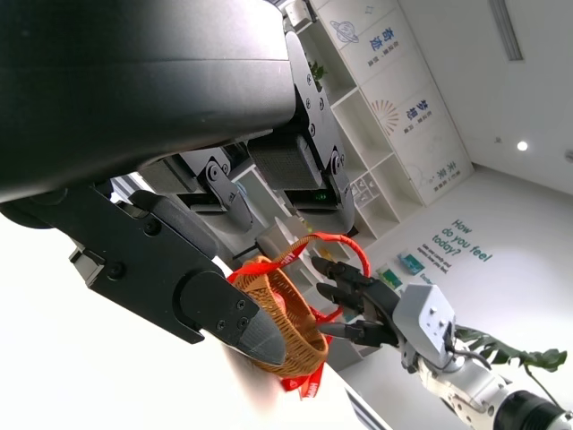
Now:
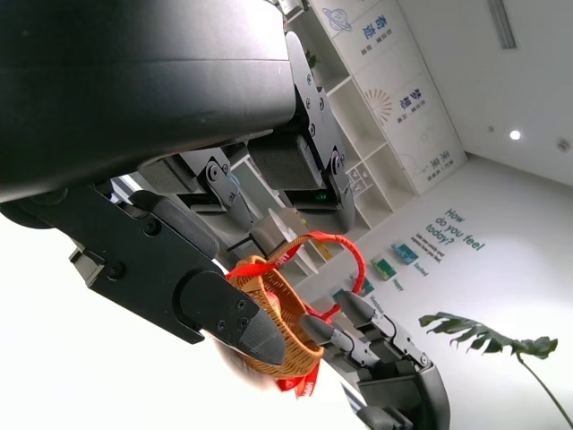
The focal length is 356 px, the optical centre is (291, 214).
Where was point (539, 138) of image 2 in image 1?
[546, 149]
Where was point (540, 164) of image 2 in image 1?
[548, 175]
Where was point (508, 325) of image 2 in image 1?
[517, 338]
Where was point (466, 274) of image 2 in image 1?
[473, 285]
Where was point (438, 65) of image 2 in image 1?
[444, 77]
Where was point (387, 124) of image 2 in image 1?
[393, 135]
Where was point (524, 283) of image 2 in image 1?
[532, 295]
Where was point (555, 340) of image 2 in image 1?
[564, 353]
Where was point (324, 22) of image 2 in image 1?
[332, 34]
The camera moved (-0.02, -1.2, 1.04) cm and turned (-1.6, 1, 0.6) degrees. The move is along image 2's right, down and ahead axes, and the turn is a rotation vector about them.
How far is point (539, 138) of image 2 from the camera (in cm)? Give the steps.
Match in image 1: (546, 149)
Lens distortion: small
Corrected for the turn = (546, 149) rotated by (1.6, -1, -0.6) degrees = (537, 137)
Parallax in x = 537 - 539 = -2 px, too small to triangulate
Estimated depth ~ 295.4 cm
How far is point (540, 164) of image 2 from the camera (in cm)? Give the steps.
Match in image 1: (548, 175)
Lens distortion: small
Corrected for the turn = (548, 175) rotated by (1.6, -1, -0.6) degrees = (539, 163)
Parallax in x = 539 - 540 = -1 px, too small to triangulate
Estimated depth ~ 315.3 cm
